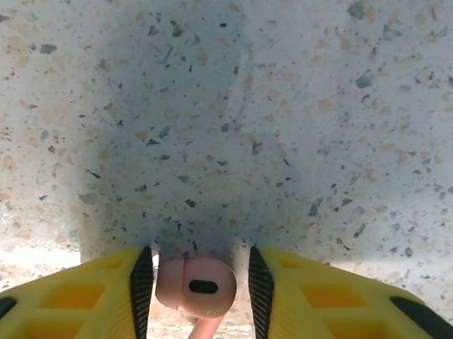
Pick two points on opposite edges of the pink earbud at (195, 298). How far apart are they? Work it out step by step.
Physical span ≈ 2.1 cm
Edges: (157, 298), (234, 298)
Apparent span = 234 − 157 = 77 px
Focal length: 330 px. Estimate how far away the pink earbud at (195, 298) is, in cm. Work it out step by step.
Depth = focal length × physical span ÷ apparent span = 330 × 2.1 ÷ 77 = 9.0 cm
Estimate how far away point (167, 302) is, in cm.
8.8
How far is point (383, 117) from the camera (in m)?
0.085
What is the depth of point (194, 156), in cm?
8.6
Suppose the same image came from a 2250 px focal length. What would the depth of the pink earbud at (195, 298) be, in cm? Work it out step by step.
Depth = focal length × physical span ÷ apparent span = 2250 × 2.1 ÷ 77 = 61.4 cm
